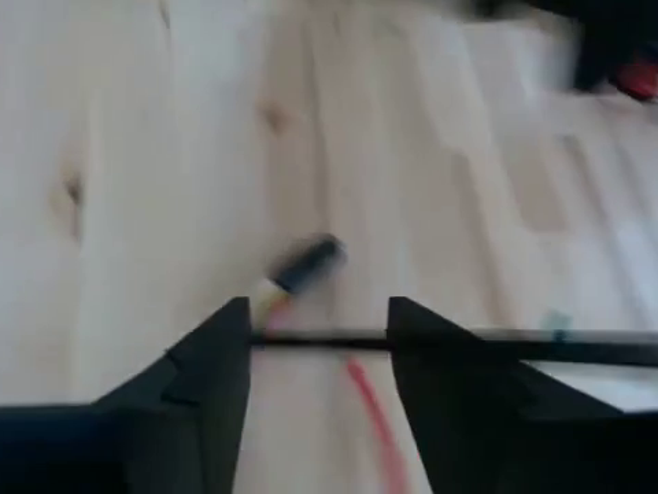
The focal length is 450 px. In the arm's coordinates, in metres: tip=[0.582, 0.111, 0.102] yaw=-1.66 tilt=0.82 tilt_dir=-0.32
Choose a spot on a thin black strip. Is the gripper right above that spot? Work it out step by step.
Thin black strip: pixel (562, 349)
Where the gripper would land: (254, 380)
Offset right in the picture: about 0.187 m
Offset up in the picture: about 0.025 m
Picture right, in the arm's axes = (cos(yaw), sin(yaw)) = (cos(-1.66), sin(-1.66)) = (-0.089, -0.996)
Picture up, in the arm's axes = (-sin(yaw), cos(yaw)) = (0.996, -0.089)
Move = offset right * picture right + offset up * picture up = 0.187 * (-0.089, -0.996) + 0.025 * (0.996, -0.089) = (0.008, -0.188) m
Target = tip + move = (0.582, 0.111) + (0.008, -0.188) = (0.590, -0.077) m
Length of the move = sqrt(0.008^2 + (-0.188)^2) = 0.188 m
Lined up (within 0.02 m)? 0.188 >= 0.02, so no
